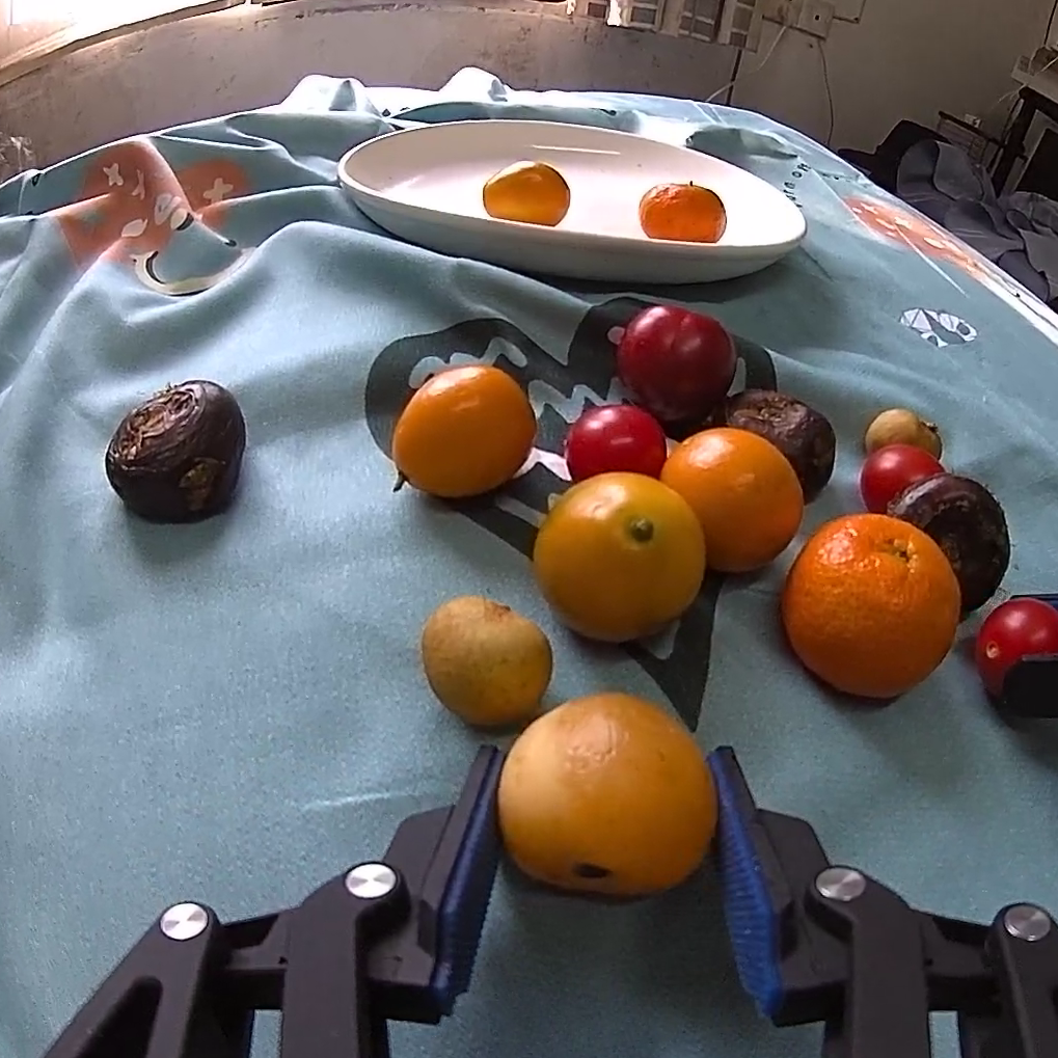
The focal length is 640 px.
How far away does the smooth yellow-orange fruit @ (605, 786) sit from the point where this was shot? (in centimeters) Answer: 9.7 cm.
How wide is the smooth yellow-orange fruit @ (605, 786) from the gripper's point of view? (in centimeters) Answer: 3.7 cm.
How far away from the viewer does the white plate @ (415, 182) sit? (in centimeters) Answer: 30.0 cm.
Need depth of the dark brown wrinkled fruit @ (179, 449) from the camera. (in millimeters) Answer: 140 mm.
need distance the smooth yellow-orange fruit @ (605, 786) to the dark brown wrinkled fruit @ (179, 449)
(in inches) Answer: 5.5 in.
